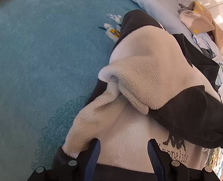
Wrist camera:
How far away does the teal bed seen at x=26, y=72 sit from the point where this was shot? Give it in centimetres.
11.7 cm
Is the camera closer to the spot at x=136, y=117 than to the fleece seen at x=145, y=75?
nope
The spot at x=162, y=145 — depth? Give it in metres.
0.158 m
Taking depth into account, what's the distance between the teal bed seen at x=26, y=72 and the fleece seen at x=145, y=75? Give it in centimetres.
14.2 cm
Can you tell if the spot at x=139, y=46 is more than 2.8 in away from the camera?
yep
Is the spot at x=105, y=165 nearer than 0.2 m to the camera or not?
yep
